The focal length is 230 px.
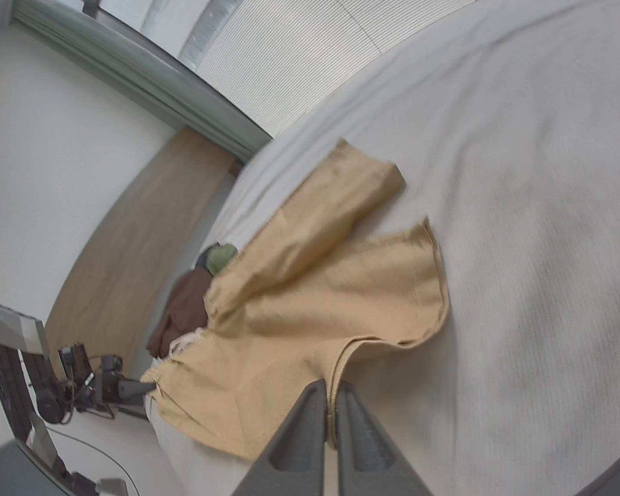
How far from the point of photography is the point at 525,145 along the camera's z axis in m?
0.151

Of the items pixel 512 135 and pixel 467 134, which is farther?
pixel 467 134

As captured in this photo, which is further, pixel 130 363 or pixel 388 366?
pixel 130 363

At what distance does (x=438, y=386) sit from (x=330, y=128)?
2.027 ft

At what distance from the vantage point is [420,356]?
5.80 inches

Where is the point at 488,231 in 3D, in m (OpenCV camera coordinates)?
(0.143, -0.015, 0.151)

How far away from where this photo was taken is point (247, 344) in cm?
30.2

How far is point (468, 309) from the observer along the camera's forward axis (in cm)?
13.8

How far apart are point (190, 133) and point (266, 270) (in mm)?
1380

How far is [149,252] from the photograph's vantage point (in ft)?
3.035

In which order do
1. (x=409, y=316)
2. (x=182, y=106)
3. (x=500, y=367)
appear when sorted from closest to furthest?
1. (x=500, y=367)
2. (x=409, y=316)
3. (x=182, y=106)

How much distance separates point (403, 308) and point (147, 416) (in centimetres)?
106.3

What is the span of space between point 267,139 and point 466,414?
1.489 m

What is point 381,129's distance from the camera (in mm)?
371

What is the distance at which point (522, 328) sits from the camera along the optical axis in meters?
0.103

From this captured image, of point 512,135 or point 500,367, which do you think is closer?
point 500,367

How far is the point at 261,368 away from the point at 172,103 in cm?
149.8

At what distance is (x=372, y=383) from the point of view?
0.532 ft

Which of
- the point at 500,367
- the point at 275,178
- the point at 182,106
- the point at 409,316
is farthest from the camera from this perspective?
the point at 182,106

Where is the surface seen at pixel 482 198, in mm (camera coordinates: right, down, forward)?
(152, -46, 167)

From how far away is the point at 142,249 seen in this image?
906mm

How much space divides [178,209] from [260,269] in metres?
1.004

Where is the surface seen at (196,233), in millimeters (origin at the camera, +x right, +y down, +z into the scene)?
(-577, -77, 1105)
